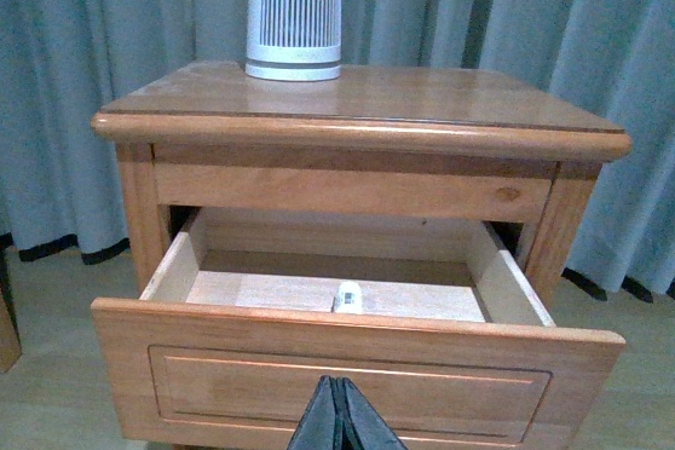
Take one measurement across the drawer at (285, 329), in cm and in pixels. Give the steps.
Physical size ≈ 36.2 cm
Edge pixels: (95, 315), (617, 354)
Apparent size = √((617 - 95)² + (354 - 315)²) = 523 px
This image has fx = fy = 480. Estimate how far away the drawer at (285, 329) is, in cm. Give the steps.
Distance = focal length × physical size / apparent size = 480 × 36.2 / 523 = 33.2 cm
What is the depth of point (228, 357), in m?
0.354
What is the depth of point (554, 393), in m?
0.348
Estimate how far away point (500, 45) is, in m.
0.790
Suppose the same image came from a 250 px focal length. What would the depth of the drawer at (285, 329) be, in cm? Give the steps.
Distance = focal length × physical size / apparent size = 250 × 36.2 / 523 = 17.3 cm
